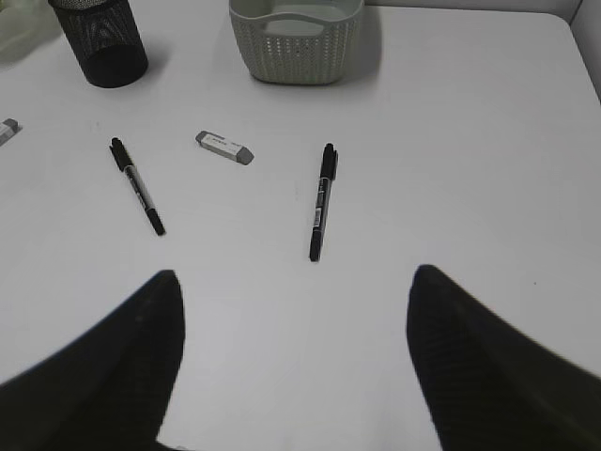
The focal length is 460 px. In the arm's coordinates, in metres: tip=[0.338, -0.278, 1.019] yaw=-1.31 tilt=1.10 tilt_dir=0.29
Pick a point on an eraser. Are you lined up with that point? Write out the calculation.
Eraser: pixel (225, 147)
Going straight down, the gripper lands: below the image
Error right in the image ~ -0.081 m
Error up in the image ~ 0.290 m
Image right, in the arm's axes = (cos(yaw), sin(yaw)) = (cos(-1.31), sin(-1.31)) = (0.258, -0.966)
Image up, in the arm's axes = (-sin(yaw), cos(yaw)) = (0.966, 0.258)
Move = error right * image right + error up * image up = -0.081 * (0.258, -0.966) + 0.290 * (0.966, 0.258) = (0.259, 0.153) m
Goal = tip + move = (0.338, -0.278) + (0.259, 0.153) = (0.597, -0.125) m
Length of the move = sqrt(0.259**2 + 0.153**2) = 0.301 m
Lined up (within 0.02 m)? 0.301 >= 0.02, so no
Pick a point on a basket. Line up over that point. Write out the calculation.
Basket: pixel (295, 37)
Going straight down, the gripper lands: below the image
Error right in the image ~ -0.005 m
Error up in the image ~ 0.384 m
Image right, in the arm's axes = (cos(yaw), sin(yaw)) = (cos(-1.31), sin(-1.31)) = (0.258, -0.966)
Image up, in the arm's axes = (-sin(yaw), cos(yaw)) = (0.966, 0.258)
Move = error right * image right + error up * image up = -0.005 * (0.258, -0.966) + 0.384 * (0.966, 0.258) = (0.370, 0.104) m
Goal = tip + move = (0.338, -0.278) + (0.370, 0.104) = (0.708, -0.174) m
Length of the move = sqrt(0.370**2 + 0.104**2) = 0.384 m
Lined up already (within 0.02 m)? 0.384 >= 0.02, so no
